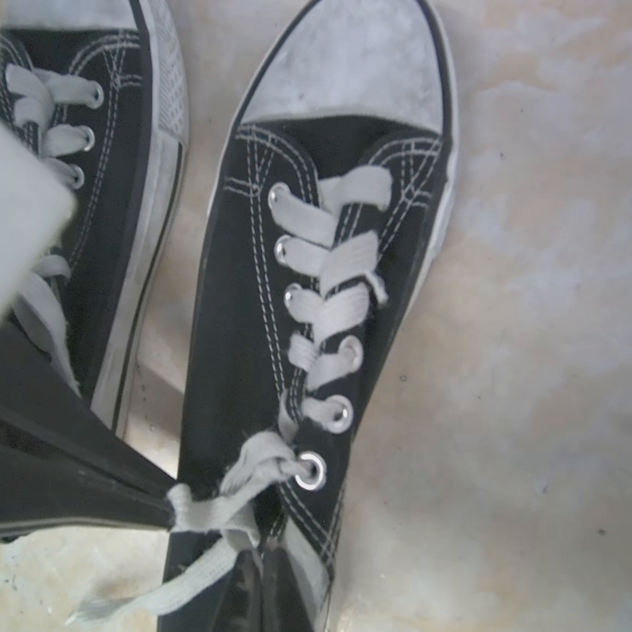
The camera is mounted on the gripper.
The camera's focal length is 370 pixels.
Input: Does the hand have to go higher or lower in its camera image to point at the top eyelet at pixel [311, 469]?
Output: up
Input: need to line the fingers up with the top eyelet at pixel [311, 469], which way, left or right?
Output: right
